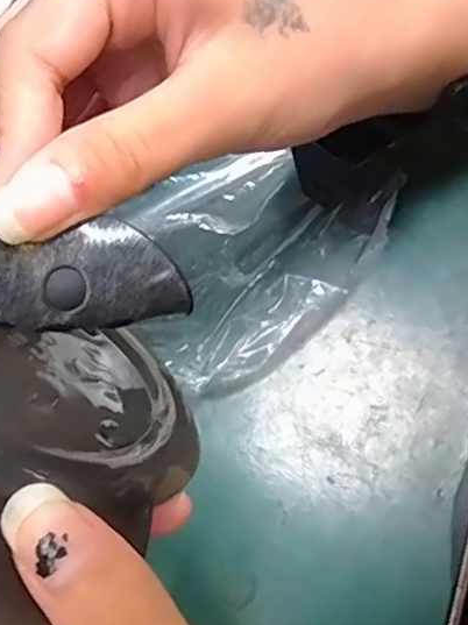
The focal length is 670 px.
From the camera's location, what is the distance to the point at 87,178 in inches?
5.48

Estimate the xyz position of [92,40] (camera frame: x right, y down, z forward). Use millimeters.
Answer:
(-32, -61, 147)

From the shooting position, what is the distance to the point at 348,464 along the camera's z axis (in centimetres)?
26.5

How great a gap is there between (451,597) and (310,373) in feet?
0.302

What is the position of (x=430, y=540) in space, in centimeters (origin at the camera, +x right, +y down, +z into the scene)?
(7.1, 8.3, 25.6)

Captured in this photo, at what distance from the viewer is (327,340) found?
27.5cm

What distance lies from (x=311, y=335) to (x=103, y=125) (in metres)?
0.156

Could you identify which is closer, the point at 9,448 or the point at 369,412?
the point at 9,448

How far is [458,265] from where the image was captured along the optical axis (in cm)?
29.0

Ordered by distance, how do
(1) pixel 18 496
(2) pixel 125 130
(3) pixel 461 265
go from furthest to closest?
(3) pixel 461 265 > (2) pixel 125 130 > (1) pixel 18 496

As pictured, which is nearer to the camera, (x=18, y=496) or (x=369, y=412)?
(x=18, y=496)

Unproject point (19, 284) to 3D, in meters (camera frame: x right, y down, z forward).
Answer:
(-0.046, -0.006, 0.141)

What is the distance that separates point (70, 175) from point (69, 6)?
38 mm

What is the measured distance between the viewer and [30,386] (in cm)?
14.6

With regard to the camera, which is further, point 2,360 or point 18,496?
point 2,360

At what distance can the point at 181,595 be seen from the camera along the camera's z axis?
0.822 feet

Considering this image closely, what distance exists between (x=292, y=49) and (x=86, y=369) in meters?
0.091

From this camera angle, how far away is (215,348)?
10.33 inches

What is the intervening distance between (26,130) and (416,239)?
0.193 meters

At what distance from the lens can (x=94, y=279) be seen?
149mm

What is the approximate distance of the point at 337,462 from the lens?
266 mm

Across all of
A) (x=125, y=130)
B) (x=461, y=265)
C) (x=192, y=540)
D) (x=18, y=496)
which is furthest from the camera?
(x=461, y=265)

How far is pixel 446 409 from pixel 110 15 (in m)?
0.194
